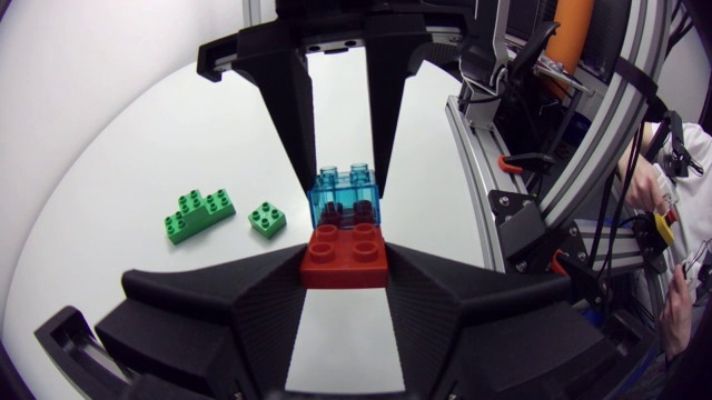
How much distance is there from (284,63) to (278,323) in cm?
10.4

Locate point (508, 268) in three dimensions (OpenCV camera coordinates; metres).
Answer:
(0.168, 0.089, 0.207)

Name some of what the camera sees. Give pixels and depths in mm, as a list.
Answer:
- red brick (346, 255): 93 mm
- blue brick (343, 198): 118 mm
- small green brick (265, 218): 270 mm

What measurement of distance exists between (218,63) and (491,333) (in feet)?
0.557

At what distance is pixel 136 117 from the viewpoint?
475mm

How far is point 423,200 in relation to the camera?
1.068 ft

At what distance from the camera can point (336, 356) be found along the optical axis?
0.628 feet

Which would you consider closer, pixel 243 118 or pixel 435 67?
pixel 243 118

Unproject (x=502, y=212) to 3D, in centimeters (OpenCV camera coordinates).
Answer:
(18.7, 3.8, 25.6)

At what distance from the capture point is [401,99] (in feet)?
0.347

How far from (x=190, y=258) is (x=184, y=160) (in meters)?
0.192

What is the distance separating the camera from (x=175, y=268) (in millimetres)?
237

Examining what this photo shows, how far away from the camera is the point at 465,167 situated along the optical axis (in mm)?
365

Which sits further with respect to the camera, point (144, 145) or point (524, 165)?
point (144, 145)

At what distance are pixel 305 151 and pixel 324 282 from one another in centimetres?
6.0

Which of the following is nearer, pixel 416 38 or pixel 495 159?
pixel 416 38

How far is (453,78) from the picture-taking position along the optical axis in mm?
652

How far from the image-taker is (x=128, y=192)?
0.308 meters
